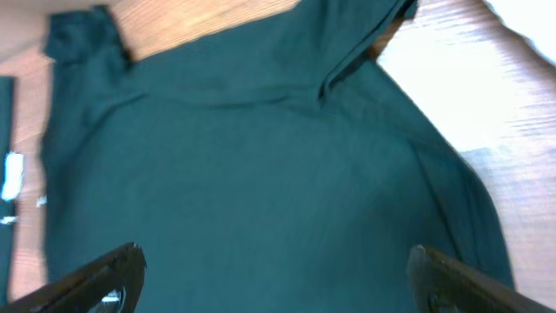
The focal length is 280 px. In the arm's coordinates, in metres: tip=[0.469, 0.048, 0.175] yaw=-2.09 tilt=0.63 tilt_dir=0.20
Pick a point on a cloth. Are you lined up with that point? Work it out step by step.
Cloth: at (246, 155)
Spot straight below the gripper: (360, 200)
Error right in the image ≈ -0.122 m
Error up in the image ≈ 0.041 m
Image right, in the arm's axes = (cos(yaw), sin(yaw)) = (cos(-2.09), sin(-2.09)) = (-0.496, -0.868)
Image up, in the arm's axes = (-sin(yaw), cos(yaw)) = (0.868, -0.496)
Move = error right * image right + error up * image up = -0.122 * (-0.496, -0.868) + 0.041 * (0.868, -0.496) = (0.096, 0.086) m
Goal = tip + move = (0.469, 0.048) + (0.096, 0.086) = (0.565, 0.134) m
Length of the move = sqrt(0.096^2 + 0.086^2) = 0.129 m
Lined up (within 0.02 m)? 0.129 >= 0.02, so no
